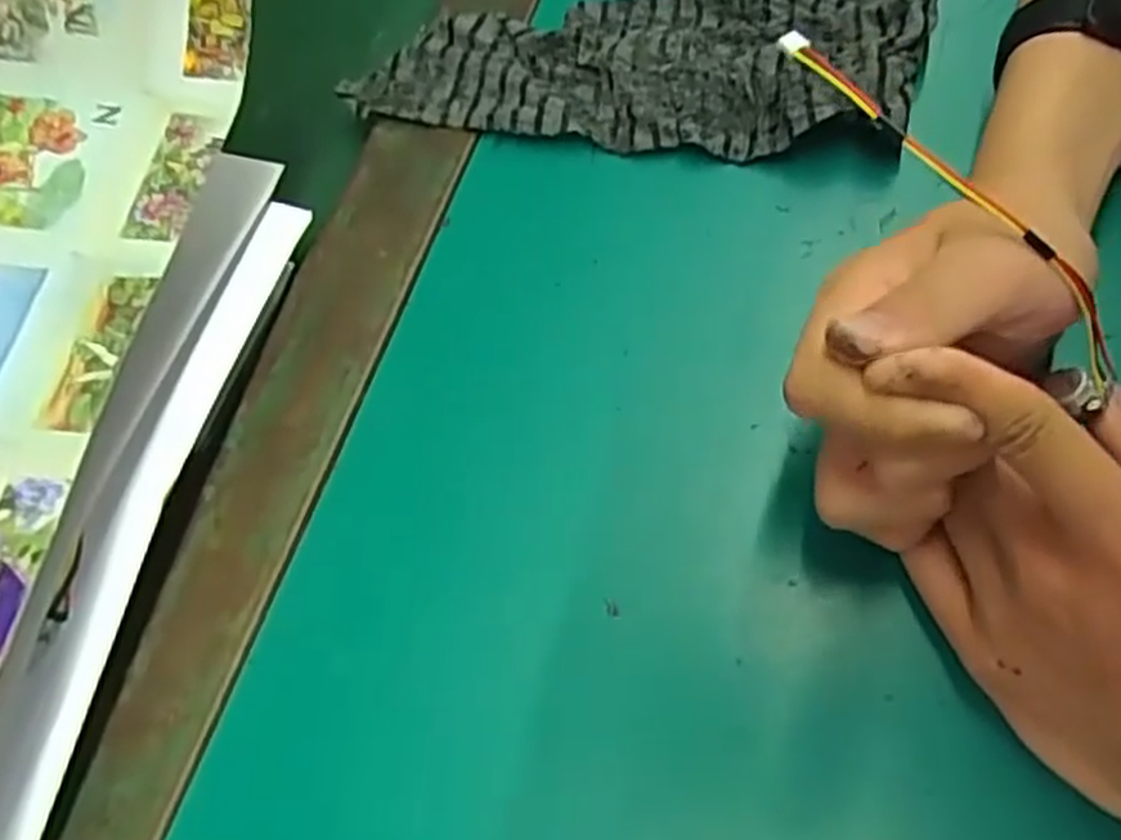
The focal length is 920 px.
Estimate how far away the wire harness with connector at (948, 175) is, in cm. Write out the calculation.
Edges: (793, 30), (1102, 410)
Actual span ~ 14.5 cm
Span in the image = sqrt((1102 - 793)**2 + (410 - 30)**2) = 490 px
Depth = focal length * actual span / span in the image = 920 * 14.5 / 490 = 27.2 cm
